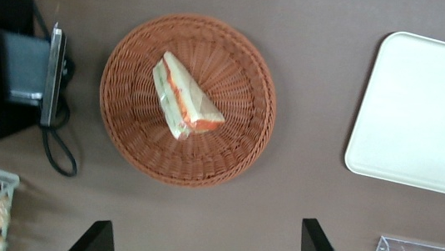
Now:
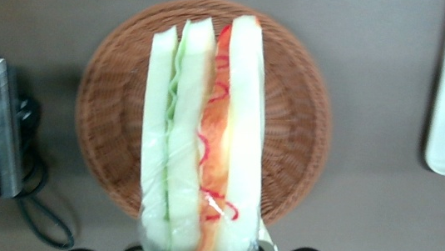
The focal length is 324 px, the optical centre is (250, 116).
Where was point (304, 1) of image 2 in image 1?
[275, 30]
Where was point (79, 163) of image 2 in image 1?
[93, 114]
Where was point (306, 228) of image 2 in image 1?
[251, 195]
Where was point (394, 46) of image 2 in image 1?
[333, 73]
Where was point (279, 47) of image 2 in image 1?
[250, 59]
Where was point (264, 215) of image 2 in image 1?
[218, 175]
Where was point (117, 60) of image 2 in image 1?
[138, 45]
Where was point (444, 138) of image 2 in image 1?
[360, 147]
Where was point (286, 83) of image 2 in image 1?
[252, 84]
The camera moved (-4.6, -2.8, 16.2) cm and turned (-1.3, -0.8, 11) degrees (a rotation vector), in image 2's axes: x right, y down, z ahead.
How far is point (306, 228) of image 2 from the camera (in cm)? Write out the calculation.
Match in image 1: (251, 195)
Lens distortion: small
Without the rotation = (251, 195) rotated by (1.3, 0.8, -11) degrees = (270, 185)
Parallax in y = 185 - 228 = -43 px
Pixels from centre = 185 - 116 = 69 px
Depth = (focal length * move down - pixels from centre * move ahead) / parallax = (324 * (-2.8) - 69 * 16.2) / (-43) = (-907.2 - 1117.8) / (-43) = -2025 / (-43) = 47.1 cm
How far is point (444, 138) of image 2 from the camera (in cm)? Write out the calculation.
Match in image 1: (360, 147)
Lens distortion: small
Without the rotation = (360, 147) rotated by (1.3, 0.8, -11) degrees = (368, 118)
Parallax in x = 368 - 444 = -76 px
Pixels from centre = 368 - 250 = 118 px
Depth = (focal length * move right - pixels from centre * move ahead) / parallax = (324 * (-4.6) - 118 * 16.2) / (-76) = (-1490.4 - 1911.6) / (-76) = -3402 / (-76) = 44.8 cm
